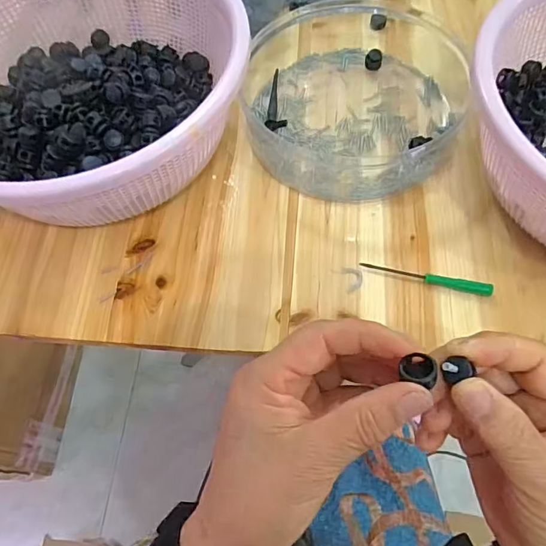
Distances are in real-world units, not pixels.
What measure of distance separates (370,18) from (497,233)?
0.283 m

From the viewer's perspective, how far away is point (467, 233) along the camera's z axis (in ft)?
1.242

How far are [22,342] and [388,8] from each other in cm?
76.5

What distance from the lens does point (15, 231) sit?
0.409 meters

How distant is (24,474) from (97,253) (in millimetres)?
775

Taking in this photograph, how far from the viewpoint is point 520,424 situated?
20.3 cm

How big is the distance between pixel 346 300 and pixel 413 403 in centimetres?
16.0

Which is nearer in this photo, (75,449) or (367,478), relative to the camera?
(367,478)

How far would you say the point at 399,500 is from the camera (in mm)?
504

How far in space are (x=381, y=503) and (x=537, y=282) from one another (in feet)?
0.981

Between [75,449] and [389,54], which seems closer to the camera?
[389,54]

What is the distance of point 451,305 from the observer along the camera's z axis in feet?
1.150

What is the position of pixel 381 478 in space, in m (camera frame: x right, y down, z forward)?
(0.123, 0.232, 0.526)

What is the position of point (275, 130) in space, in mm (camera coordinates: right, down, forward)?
(2, -131, 426)

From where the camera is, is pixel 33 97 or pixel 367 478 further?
pixel 367 478

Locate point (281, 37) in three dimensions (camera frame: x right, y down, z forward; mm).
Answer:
(9, -258, 508)

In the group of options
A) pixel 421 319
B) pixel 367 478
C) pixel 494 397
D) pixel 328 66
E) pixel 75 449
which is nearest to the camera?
pixel 494 397

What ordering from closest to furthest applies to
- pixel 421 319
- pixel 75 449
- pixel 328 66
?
pixel 421 319
pixel 328 66
pixel 75 449

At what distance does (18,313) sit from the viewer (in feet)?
1.215

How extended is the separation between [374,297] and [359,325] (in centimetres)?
14.5

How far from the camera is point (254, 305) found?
0.362 metres

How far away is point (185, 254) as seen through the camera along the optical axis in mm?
387

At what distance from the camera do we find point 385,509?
500mm
